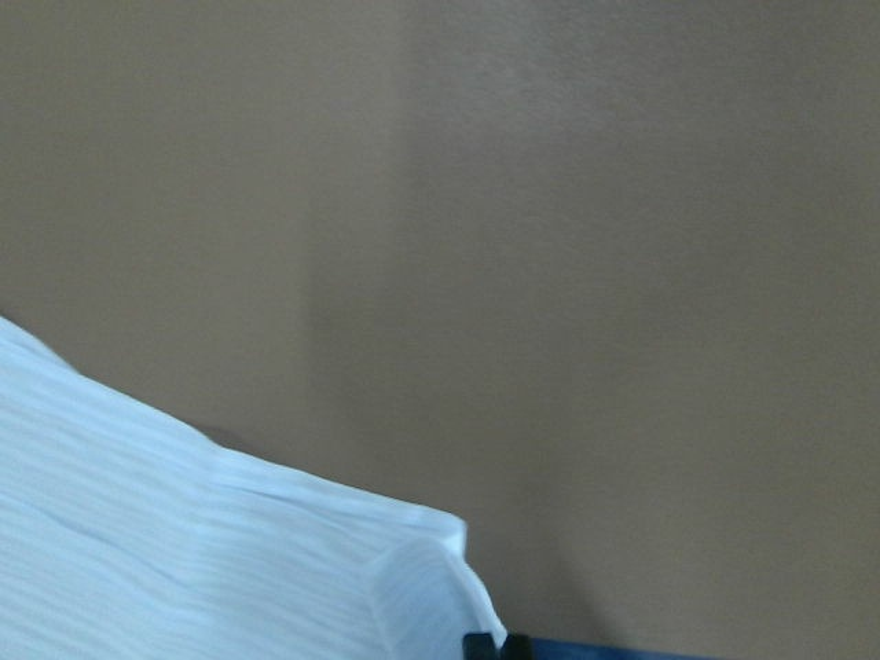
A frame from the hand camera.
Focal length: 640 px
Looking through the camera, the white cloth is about 21.1 cm away.
